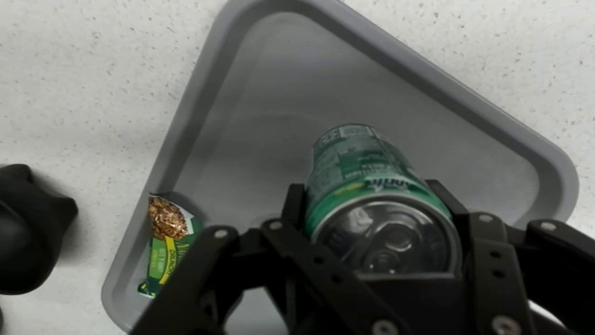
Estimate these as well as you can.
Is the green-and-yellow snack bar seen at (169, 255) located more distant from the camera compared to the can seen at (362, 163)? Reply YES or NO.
YES

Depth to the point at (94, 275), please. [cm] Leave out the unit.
38.1

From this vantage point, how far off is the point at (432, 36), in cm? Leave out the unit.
23.5

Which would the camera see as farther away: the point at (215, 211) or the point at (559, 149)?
point at (215, 211)

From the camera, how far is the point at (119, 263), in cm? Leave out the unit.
34.4

